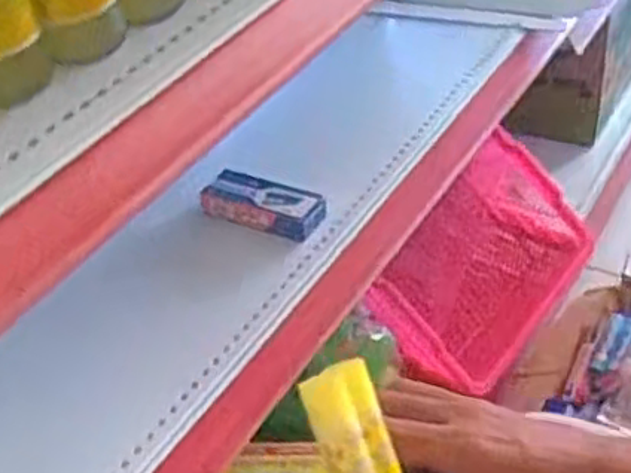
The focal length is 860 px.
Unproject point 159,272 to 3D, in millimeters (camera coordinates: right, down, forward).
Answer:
(-123, 29, 679)

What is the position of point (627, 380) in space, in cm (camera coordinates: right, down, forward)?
(30.8, 14.2, 84.5)

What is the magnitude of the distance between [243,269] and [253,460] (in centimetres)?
22.2

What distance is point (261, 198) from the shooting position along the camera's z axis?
0.735 meters

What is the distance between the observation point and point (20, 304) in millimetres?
395

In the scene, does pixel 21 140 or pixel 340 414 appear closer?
pixel 340 414

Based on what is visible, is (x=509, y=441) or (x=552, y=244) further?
(x=552, y=244)

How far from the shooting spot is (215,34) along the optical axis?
517 millimetres

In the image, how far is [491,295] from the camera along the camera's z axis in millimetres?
1059

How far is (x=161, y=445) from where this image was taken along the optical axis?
584mm

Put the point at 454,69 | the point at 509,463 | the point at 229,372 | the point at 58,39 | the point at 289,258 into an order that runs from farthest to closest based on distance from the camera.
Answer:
the point at 454,69, the point at 289,258, the point at 229,372, the point at 58,39, the point at 509,463

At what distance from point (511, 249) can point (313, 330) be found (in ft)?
1.289

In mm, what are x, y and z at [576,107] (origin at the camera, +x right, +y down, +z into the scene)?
(404, -199, 1323)

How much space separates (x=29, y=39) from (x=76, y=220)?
101mm

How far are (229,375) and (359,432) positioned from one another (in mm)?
281

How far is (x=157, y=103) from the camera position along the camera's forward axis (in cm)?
47.6

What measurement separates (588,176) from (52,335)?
108.8cm

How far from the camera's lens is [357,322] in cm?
91.8

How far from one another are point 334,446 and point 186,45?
26.5 cm

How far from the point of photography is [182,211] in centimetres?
75.1

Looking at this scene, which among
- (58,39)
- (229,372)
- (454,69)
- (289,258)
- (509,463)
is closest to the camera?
(509,463)

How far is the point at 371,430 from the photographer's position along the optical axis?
36.1 centimetres

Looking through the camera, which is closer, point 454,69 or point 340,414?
point 340,414
